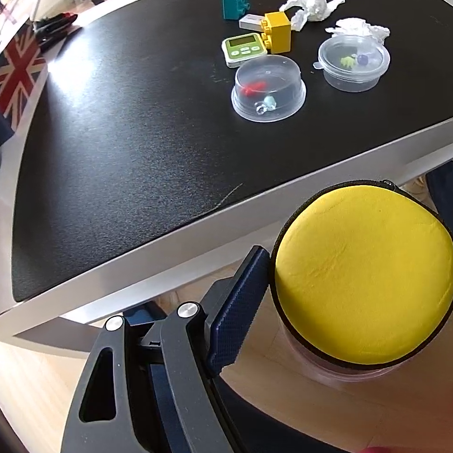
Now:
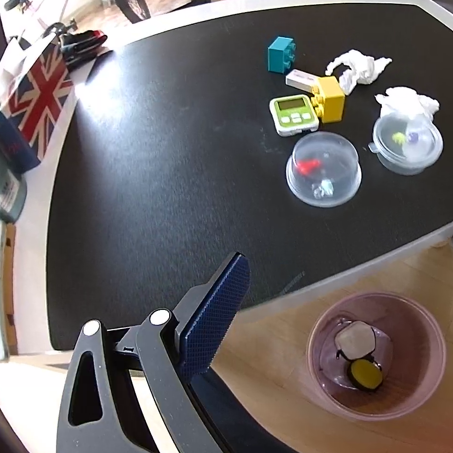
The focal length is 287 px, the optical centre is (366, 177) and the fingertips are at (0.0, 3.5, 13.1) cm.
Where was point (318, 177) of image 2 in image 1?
[261, 95]
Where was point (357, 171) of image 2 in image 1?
[301, 87]
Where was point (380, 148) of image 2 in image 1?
[324, 66]
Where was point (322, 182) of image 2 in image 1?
[265, 99]
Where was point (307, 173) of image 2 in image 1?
[250, 93]
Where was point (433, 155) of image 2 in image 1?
[380, 69]
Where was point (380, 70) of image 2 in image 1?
[332, 8]
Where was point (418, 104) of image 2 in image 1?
[366, 29]
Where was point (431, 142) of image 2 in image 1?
[380, 61]
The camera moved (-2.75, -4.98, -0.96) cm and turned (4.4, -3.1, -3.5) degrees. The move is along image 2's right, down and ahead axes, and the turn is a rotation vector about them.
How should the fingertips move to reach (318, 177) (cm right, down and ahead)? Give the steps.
Match in image 1: (261, 95)
Lens distortion: too large to triangulate
Depth by eye ≈ 21.8 cm
Right of the camera = (x - centre x) * depth / focal length = (318 - 366) * 21.8 / 287 = -3.6 cm
Down from the camera = (y - centre y) * depth / focal length = (177 - 177) * 21.8 / 287 = 0.0 cm
From the fingertips = (right, down, depth) - fingertips = (-3.6, 0.0, 21.8) - (0.0, 3.5, 13.1) = (-3.6, -3.5, 8.7) cm
If I closed now, would that point be between the fingertips? no
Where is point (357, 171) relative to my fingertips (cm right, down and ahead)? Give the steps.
Match in image 1: (301, 87)
Lens distortion: small
Without the rotation = (301, 87) rotated by (-4.4, 3.1, 3.5) degrees = (323, 108)
Shift in y = 108 - 171 = -63 px
Pixels from centre = 108 - 177 = -69 px
Depth = (focal length * move down - pixels from centre * move ahead) / shift = (287 * (-4.98) - (-69) * (-0.96)) / (-63) = (-1429.26 - 66.24) / (-63) = -1495.5 / (-63) = 23.7 cm
Right of the camera = (x - centre x) * depth / focal length = (357 - 366) * 23.7 / 287 = -0.7 cm
Down from the camera = (y - centre y) * depth / focal length = (171 - 177) * 23.7 / 287 = -0.5 cm
From the fingertips = (right, down, depth) - fingertips = (-0.7, -0.5, 23.7) - (0.0, 3.5, 13.1) = (-0.7, -4.0, 10.6) cm
If I closed now, would that point be between the fingertips? no
